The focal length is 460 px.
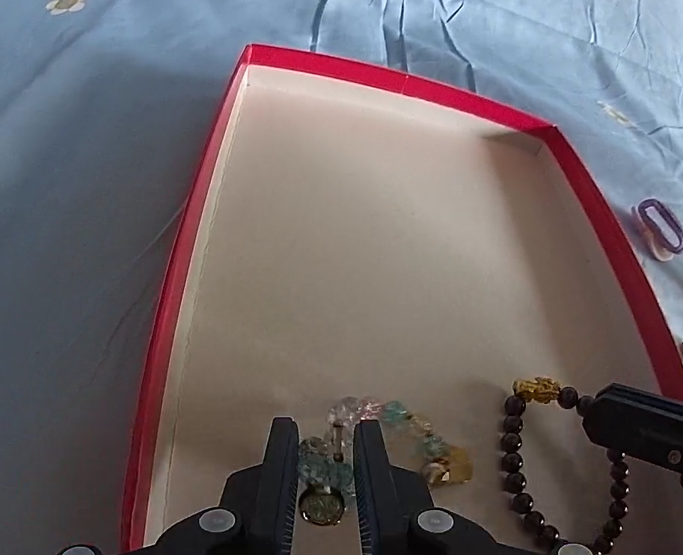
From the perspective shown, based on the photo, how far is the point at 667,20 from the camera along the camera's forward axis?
1.469 ft

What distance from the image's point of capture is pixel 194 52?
323mm

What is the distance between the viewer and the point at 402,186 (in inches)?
9.09

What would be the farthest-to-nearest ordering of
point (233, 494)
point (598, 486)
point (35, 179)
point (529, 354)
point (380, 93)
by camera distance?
point (380, 93) → point (35, 179) → point (529, 354) → point (598, 486) → point (233, 494)

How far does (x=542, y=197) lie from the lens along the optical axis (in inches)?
10.44

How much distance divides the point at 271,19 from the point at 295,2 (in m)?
0.033

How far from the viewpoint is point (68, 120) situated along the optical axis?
239 millimetres

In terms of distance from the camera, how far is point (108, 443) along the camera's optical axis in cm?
13.3

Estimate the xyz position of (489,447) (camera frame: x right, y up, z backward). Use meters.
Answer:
(0.053, -0.059, -0.149)

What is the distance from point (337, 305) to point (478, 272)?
0.073 meters

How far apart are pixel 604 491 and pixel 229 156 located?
221 mm

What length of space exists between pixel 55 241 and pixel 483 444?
0.654 ft

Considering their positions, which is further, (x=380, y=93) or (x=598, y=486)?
(x=380, y=93)

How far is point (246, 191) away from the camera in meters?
0.201

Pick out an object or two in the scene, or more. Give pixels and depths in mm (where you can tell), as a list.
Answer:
- crystal bead bracelet [390,422]
- dark bead bracelet [518,467]
- red-rimmed box [421,261]: 200 mm
- purple hair clip [660,218]: 292 mm

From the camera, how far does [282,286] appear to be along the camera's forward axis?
172 mm

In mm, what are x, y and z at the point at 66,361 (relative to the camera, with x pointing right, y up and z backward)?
(-103, -30, -149)

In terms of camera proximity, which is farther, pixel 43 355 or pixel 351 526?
pixel 43 355
